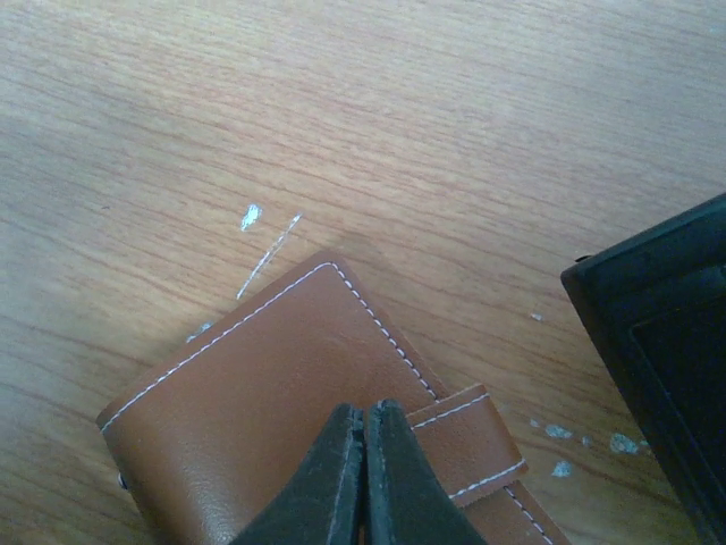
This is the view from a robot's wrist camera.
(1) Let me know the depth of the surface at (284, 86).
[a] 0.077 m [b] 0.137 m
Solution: [b]
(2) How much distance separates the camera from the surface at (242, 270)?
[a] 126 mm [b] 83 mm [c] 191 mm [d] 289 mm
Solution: [a]
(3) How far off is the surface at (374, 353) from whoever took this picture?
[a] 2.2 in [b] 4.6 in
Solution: [b]
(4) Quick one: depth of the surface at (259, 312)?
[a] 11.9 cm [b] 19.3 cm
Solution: [a]
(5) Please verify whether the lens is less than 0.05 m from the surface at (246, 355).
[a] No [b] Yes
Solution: [a]
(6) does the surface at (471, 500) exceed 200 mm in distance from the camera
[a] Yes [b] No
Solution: [b]
